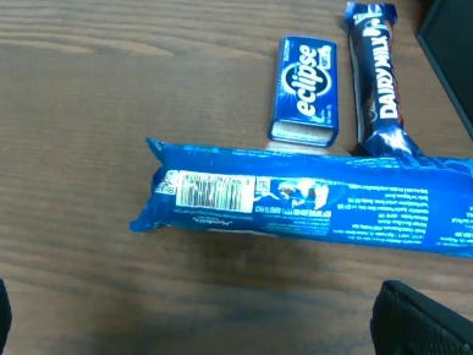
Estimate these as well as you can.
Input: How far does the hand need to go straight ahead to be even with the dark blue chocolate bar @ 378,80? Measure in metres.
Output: Around 0.166 m
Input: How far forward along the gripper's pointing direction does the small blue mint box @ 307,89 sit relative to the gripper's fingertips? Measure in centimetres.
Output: Around 16.9 cm
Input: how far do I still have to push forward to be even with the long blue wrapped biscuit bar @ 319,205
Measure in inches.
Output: Around 3.4 in
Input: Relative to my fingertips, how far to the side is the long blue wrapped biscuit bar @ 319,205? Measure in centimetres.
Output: Right 6.2 cm
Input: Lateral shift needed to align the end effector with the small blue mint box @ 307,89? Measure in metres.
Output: Right 0.075 m
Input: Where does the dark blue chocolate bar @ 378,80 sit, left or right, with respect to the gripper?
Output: Right
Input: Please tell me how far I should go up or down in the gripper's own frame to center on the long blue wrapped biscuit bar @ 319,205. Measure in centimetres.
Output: Down 2.7 cm
